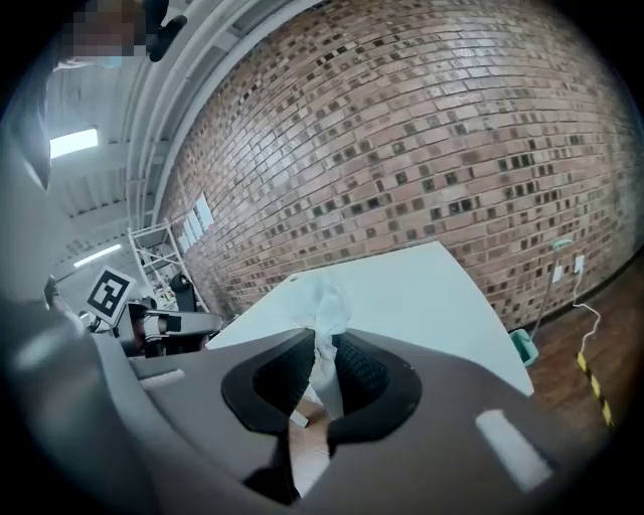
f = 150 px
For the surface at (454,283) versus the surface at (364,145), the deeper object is the surface at (364,145).
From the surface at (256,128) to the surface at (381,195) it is thirty-two inches.
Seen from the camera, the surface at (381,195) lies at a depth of twenty-three inches.
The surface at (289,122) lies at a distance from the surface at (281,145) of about five inches.
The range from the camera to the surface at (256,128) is twenty-seven inches.
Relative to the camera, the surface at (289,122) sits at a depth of twenty-four inches.
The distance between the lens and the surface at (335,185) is twenty-six inches.
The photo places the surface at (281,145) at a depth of twenty-seven inches.
